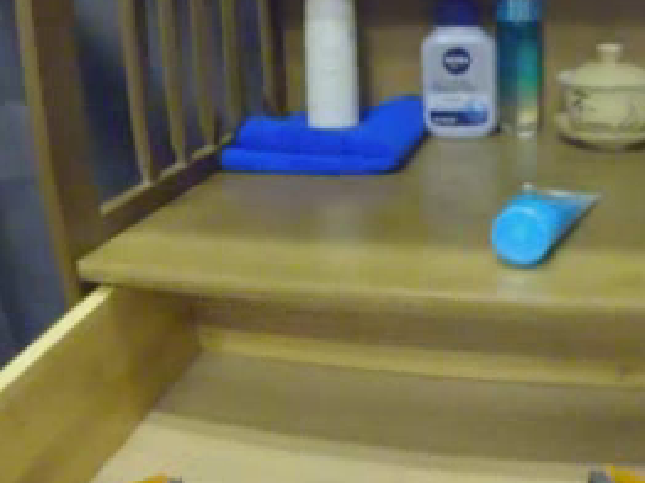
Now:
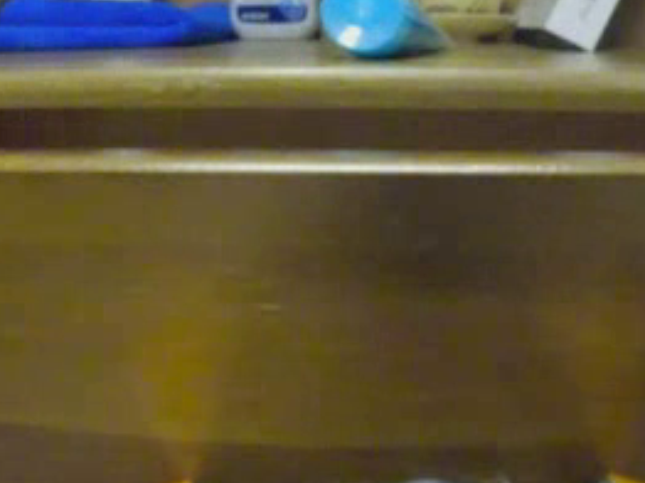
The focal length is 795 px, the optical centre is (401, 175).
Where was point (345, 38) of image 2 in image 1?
[509, 252]
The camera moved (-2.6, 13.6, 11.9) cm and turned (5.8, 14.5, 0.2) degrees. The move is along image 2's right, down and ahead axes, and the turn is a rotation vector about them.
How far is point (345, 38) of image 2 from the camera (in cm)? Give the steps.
Match in image 1: (509, 252)
Lens distortion: too large to triangulate
Estimated depth ~ 26.4 cm
